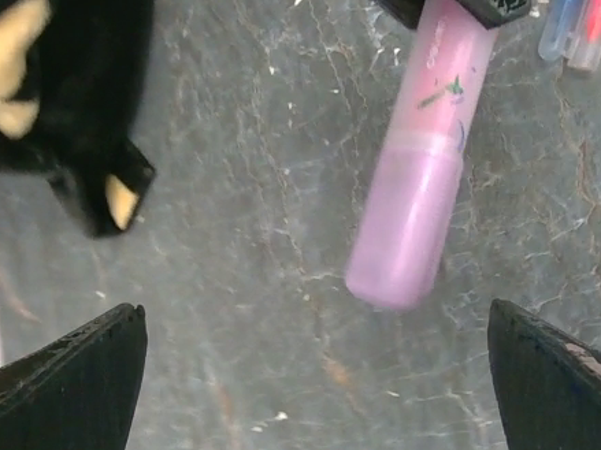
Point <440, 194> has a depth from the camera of 15 cm.
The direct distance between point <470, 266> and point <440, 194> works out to 18 cm.
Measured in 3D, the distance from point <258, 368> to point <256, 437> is 5 cm.
